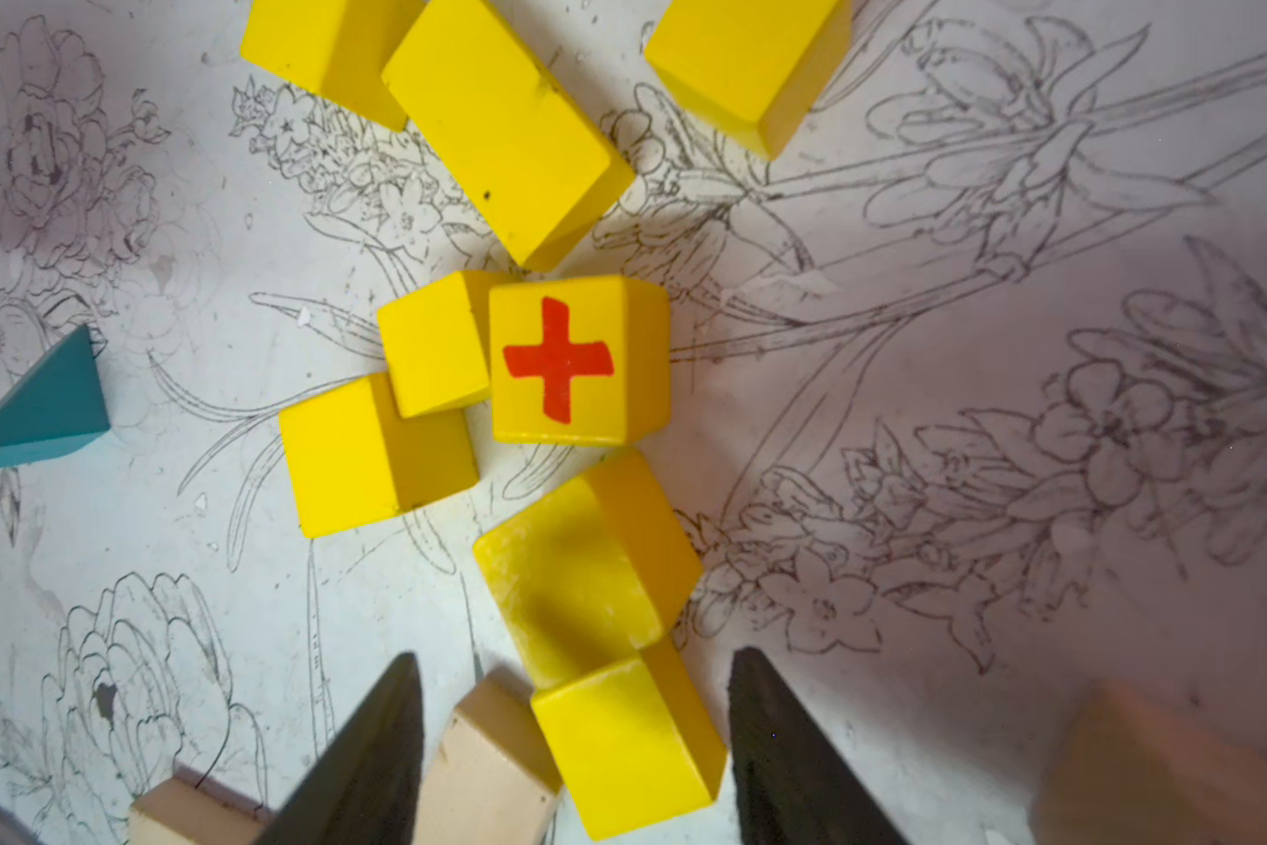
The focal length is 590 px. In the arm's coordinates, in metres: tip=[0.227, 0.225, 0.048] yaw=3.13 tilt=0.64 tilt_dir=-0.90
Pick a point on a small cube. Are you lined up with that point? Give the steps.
Small cube: at (627, 746)
Spot straight below the gripper: (604, 656)
Error right in the image ≈ -0.001 m
Error up in the image ≈ -0.024 m
Image right, in the arm's axes = (cos(yaw), sin(yaw)) = (cos(3.13), sin(3.13)) = (-1.000, 0.012)
Image up, in the arm's axes = (-sin(yaw), cos(yaw)) = (-0.012, -1.000)
Move = error right × image right + error up × image up = -0.001 × (-1.000, 0.012) + (-0.024) × (-0.012, -1.000) = (0.001, 0.024) m
Target = tip + move = (0.227, 0.225) + (0.001, 0.024) = (0.228, 0.249) m
Length of the move = √(0.001² + 0.024²) = 0.024 m
Lined up (within 0.02 m)? 0.024 ≥ 0.02, so no
